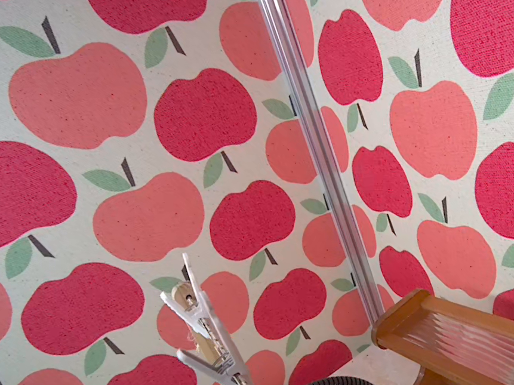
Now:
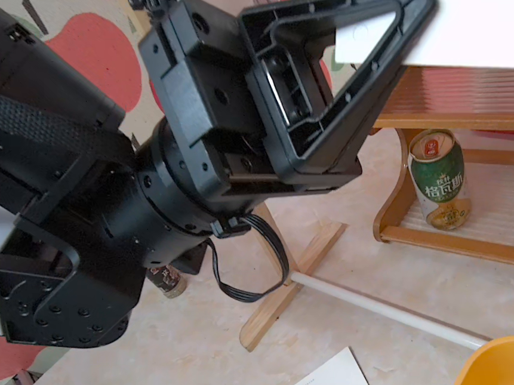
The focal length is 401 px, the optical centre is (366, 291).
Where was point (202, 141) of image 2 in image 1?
moved
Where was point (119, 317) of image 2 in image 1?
moved
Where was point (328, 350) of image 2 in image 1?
out of view
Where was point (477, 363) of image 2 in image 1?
out of view
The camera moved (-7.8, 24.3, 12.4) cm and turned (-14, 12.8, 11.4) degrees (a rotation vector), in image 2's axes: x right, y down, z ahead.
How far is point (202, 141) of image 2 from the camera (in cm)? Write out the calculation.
Match in image 1: it moved, so can't triangulate
Estimated depth ≈ 15.2 cm
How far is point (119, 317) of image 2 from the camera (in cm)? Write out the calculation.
Match in image 1: it moved, so can't triangulate
Estimated depth ≈ 22.1 cm
